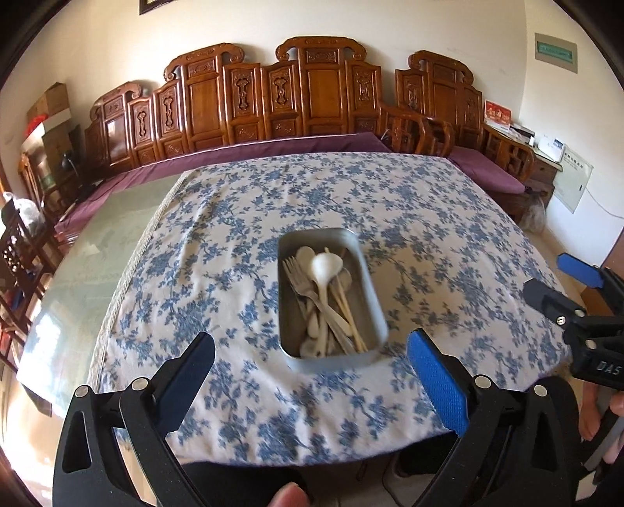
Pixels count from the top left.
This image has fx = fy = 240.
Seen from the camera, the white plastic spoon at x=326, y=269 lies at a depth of 336 millimeters.
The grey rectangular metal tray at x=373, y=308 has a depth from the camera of 306 millimeters.
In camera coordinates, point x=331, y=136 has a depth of 1218 millimeters.
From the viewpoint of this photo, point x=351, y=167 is 672 millimeters away.
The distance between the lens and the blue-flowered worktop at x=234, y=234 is 463 millimeters.
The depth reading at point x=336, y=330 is 303 millimeters.
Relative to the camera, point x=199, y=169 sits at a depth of 703 millimeters.
